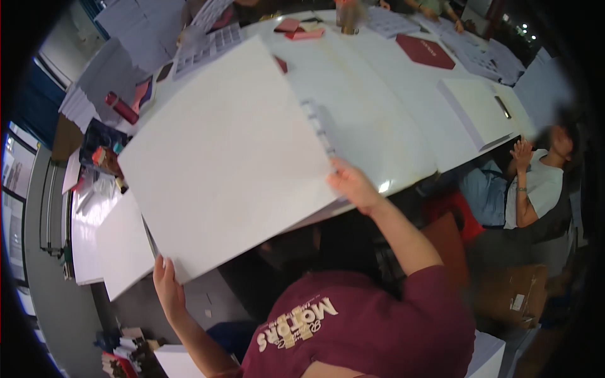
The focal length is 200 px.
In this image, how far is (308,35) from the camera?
0.724 meters

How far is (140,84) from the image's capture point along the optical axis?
0.762m

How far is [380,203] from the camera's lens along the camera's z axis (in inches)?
13.25

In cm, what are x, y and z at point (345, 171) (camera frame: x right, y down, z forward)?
(8.4, -4.1, 34.8)

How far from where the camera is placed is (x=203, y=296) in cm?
113.3

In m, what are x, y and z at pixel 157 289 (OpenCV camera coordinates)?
(-0.297, 0.198, 0.288)

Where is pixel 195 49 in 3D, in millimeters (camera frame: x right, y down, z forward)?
(-614, -850, 772)

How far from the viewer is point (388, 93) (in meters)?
0.607

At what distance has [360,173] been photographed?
1.125 feet

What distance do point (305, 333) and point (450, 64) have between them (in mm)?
1265

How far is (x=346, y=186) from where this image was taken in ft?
1.122

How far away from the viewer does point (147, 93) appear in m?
0.754

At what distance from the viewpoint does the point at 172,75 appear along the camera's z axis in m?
0.753
